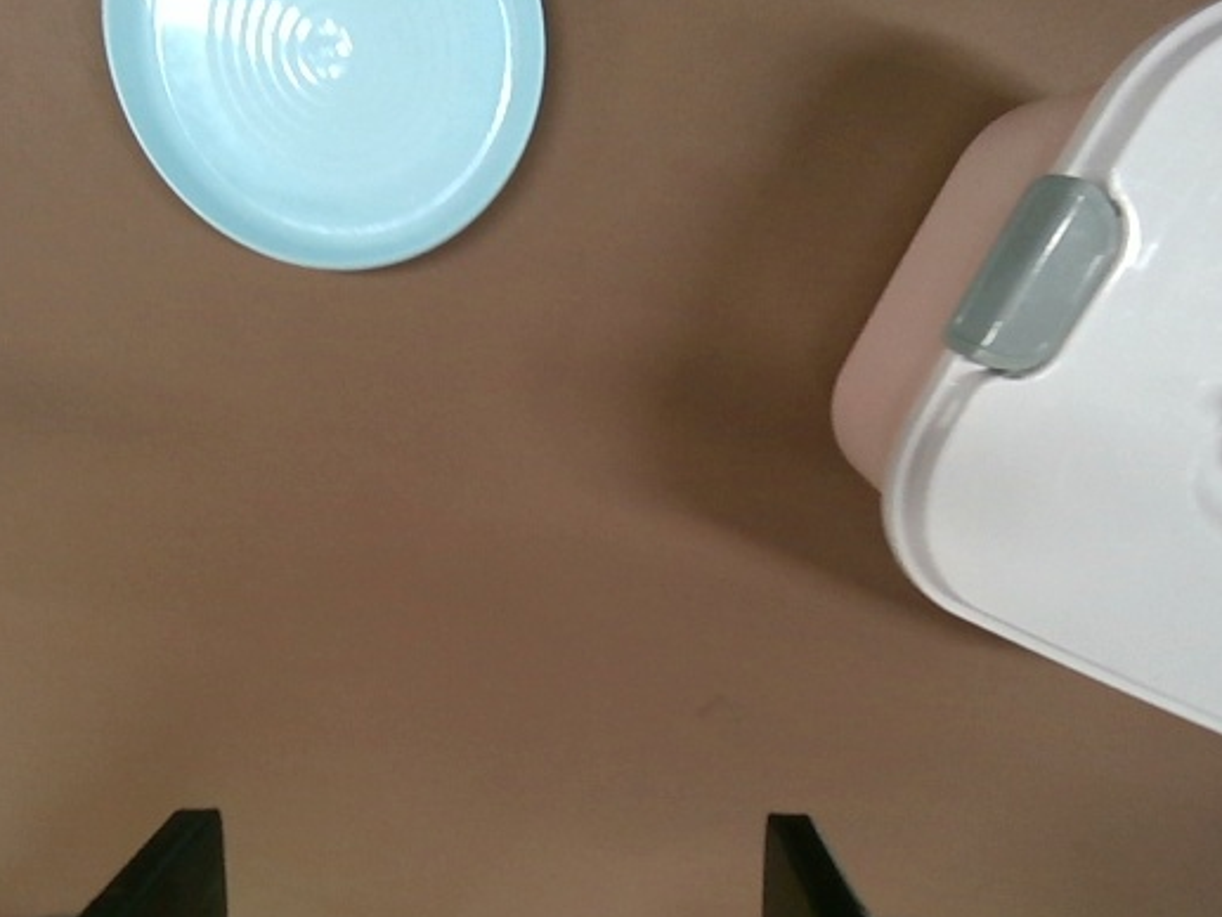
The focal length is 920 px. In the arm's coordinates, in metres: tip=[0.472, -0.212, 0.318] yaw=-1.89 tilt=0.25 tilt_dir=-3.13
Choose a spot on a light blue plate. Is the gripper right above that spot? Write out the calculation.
Light blue plate: at (332, 95)
Going straight down, the gripper lands at: (476, 439)
Gap right in the image: about -0.057 m
Gap up in the image: about 0.162 m
Image right, in the arm's axes = (cos(yaw), sin(yaw)) = (cos(-1.89), sin(-1.89)) = (-0.314, -0.949)
Image up, in the arm's axes = (-sin(yaw), cos(yaw)) = (0.949, -0.314)
Move = gap right * image right + gap up * image up = -0.057 * (-0.314, -0.949) + 0.162 * (0.949, -0.314) = (0.172, 0.003) m
Target = tip + move = (0.472, -0.212) + (0.172, 0.003) = (0.644, -0.209) m
Distance to move = sqrt(0.172^2 + 0.003^2) = 0.172 m
Lined up (within 0.02 m)? 0.172 >= 0.02, so no
